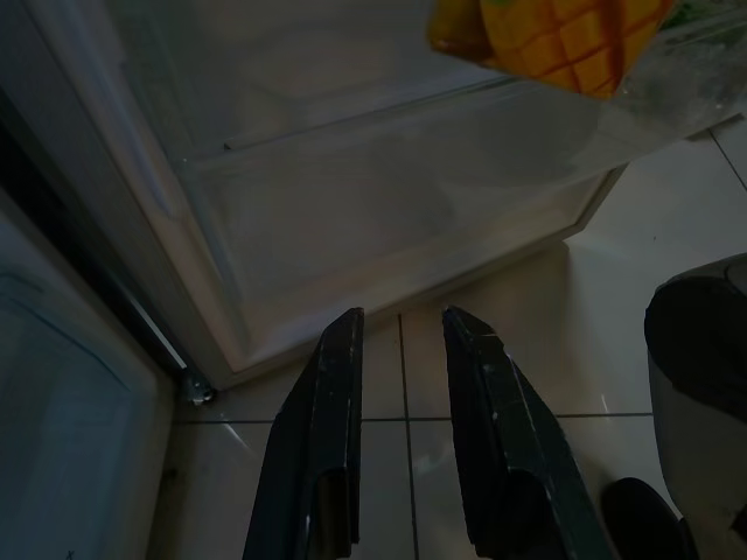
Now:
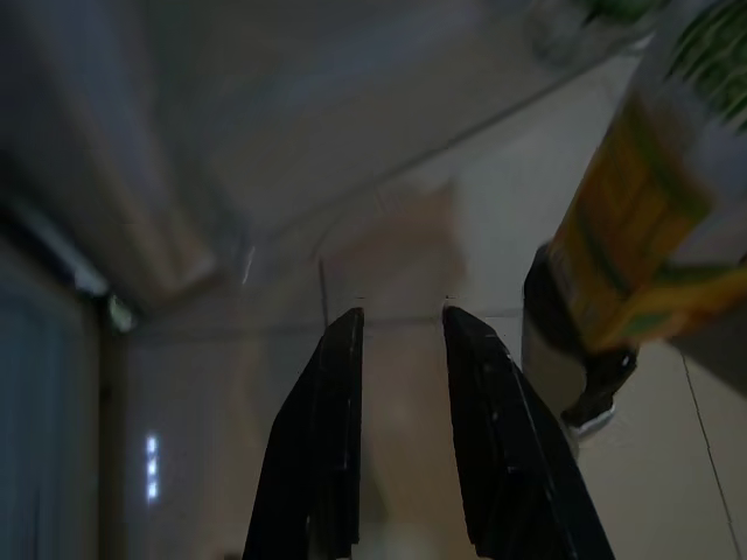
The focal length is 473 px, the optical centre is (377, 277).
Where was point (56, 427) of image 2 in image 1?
[106, 490]
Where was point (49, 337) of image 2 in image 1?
[116, 394]
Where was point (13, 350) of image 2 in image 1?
[73, 394]
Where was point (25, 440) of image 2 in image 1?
[66, 490]
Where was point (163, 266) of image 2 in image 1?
[227, 329]
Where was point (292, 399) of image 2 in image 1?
on the gripper
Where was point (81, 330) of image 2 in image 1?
[154, 400]
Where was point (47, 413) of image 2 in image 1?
[98, 471]
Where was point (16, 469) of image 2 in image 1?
[49, 519]
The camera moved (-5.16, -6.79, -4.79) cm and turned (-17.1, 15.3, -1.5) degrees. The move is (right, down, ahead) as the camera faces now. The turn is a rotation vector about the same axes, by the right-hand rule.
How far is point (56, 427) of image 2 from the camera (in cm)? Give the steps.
In image 1: (106, 490)
Lens distortion: small
With the camera's turn undone = (106, 490) rotated by (17.1, -15.3, 1.5) degrees = (-64, 353)
Parallax in x = -64 − 56 = -120 px
Pixels from centre = -64 − 377 = -441 px
Depth = (focal length × move right − pixels from centre × move ahead) / parallax = (473 × (-5.16) − (-441) × (-4.79)) / (-120) = (-2440.68 − 2112.39) / (-120) = -4553.07 / (-120) = 37.9 cm
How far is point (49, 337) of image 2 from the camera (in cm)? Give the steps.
In image 1: (116, 394)
Lens distortion: small
With the camera's turn undone = (116, 394) rotated by (17.1, -15.3, 1.5) degrees = (-73, 249)
Parallax in x = -73 − 49 = -122 px
Pixels from centre = -73 − 377 = -450 px
Depth = (focal length × move right − pixels from centre × move ahead) / parallax = (473 × (-5.16) − (-450) × (-4.79)) / (-122) = (-2440.68 − 2155.5) / (-122) = -4596.18 / (-122) = 37.7 cm
